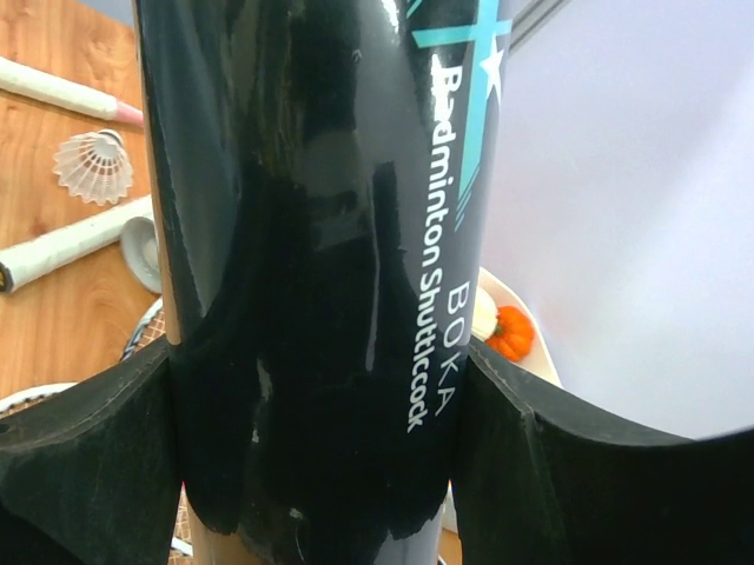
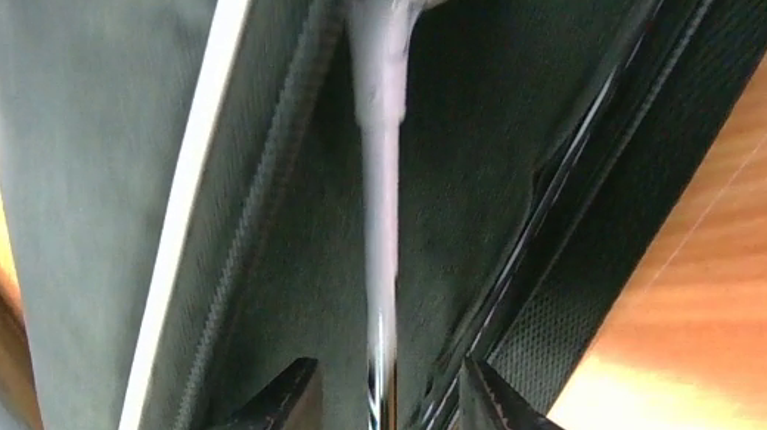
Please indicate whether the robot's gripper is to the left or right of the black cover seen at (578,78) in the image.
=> left
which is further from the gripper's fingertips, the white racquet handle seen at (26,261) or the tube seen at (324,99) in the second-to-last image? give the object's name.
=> white racquet handle
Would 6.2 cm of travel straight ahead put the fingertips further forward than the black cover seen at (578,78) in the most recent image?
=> yes
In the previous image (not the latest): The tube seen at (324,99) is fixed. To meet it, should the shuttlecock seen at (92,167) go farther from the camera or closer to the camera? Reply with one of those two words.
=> closer
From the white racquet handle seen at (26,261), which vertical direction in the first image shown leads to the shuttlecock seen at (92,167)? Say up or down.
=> up
